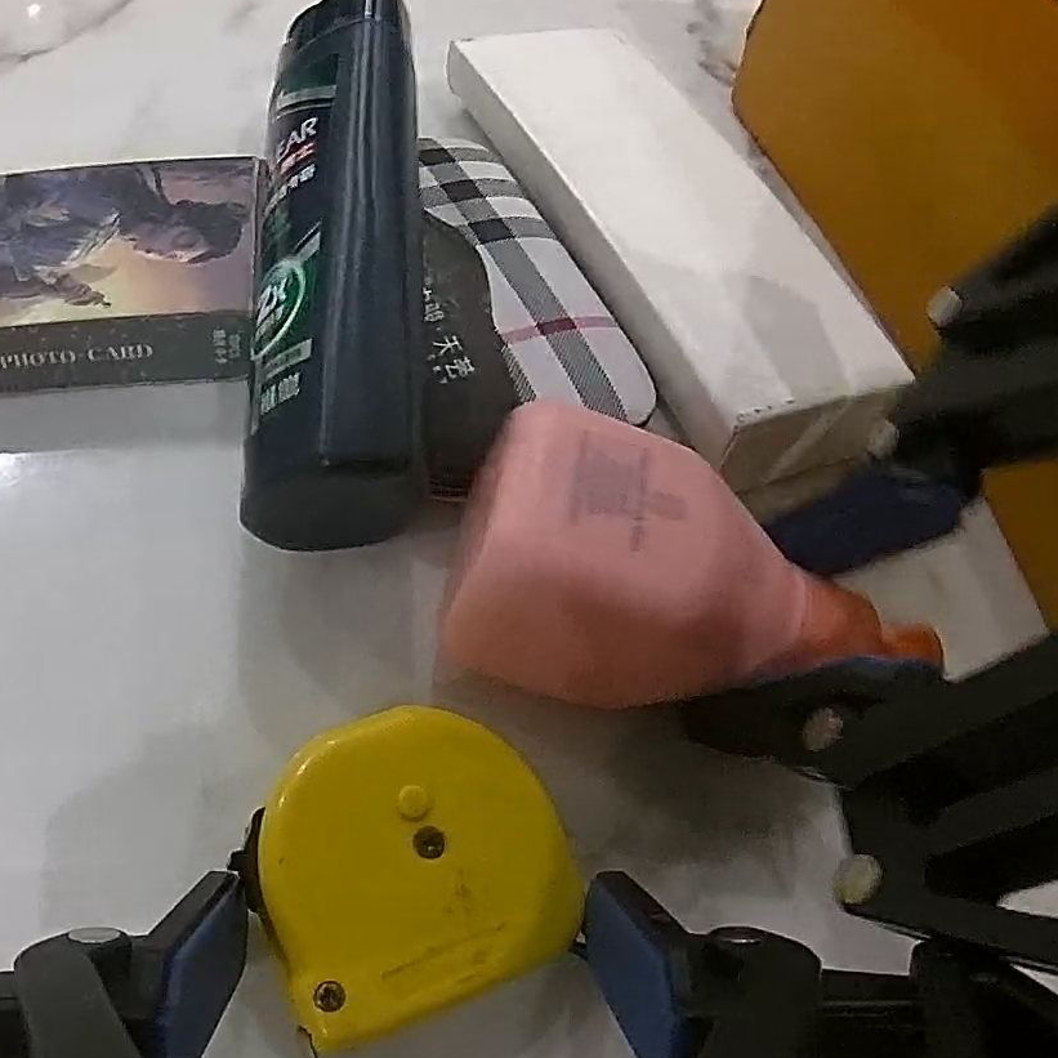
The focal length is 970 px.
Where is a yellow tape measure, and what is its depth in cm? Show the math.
Position in the image: (414, 869)
Opposite edges: (262, 921), (555, 807)
Size in pixels = √((555 − 262)² + (921 − 807)²) = 314 px
Actual size ≈ 4.8 cm
Distance from the camera = focal length × actual size ÷ size in pixels = 970 × 4.8 ÷ 314 = 14.8 cm
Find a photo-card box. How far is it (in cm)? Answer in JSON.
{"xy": [72, 276], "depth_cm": 18.6}
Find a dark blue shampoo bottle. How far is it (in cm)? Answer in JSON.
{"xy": [338, 272], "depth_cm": 15.8}
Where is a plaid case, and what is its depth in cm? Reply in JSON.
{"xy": [536, 282], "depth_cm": 20.0}
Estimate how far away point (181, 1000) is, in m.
0.10
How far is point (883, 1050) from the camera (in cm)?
8.9
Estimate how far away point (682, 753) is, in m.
0.18
